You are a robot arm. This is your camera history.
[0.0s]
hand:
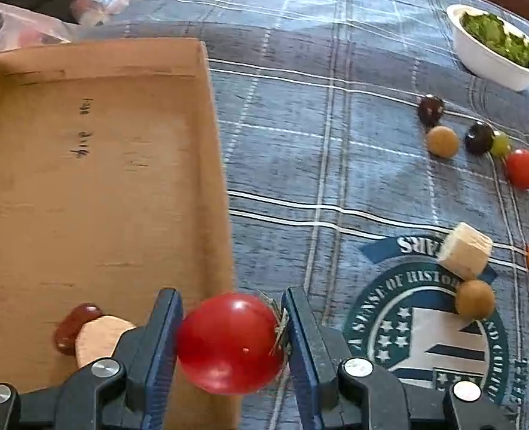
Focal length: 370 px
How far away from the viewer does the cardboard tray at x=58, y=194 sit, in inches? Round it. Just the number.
9
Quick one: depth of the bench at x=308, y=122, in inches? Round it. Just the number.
12
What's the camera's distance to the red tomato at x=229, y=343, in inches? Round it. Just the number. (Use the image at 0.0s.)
4
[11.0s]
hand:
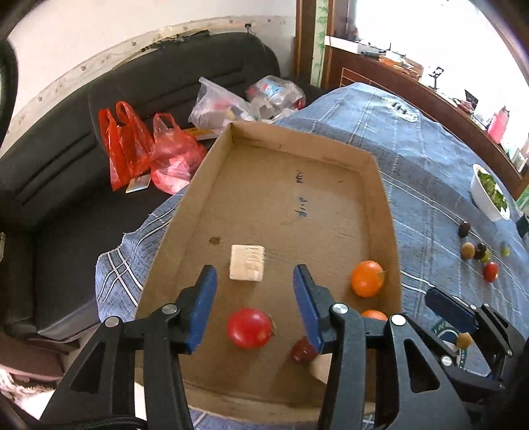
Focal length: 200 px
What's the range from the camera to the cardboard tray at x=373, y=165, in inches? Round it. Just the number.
9
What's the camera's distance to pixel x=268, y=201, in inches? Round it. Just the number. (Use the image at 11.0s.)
9
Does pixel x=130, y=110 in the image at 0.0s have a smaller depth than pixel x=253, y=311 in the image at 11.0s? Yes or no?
no
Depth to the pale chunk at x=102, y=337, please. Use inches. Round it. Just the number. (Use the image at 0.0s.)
6
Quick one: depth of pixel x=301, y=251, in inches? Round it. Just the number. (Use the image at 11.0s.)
8
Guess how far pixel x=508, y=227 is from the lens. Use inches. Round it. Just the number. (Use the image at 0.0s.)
10
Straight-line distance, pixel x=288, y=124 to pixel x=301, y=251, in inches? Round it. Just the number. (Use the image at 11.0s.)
10
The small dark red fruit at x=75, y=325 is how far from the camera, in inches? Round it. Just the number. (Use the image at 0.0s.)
6
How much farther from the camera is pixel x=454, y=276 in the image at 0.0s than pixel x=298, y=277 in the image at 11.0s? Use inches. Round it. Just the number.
4
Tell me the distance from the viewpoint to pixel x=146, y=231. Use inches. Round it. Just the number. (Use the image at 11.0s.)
8
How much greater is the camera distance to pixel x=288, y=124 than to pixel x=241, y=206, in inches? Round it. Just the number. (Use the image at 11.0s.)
5
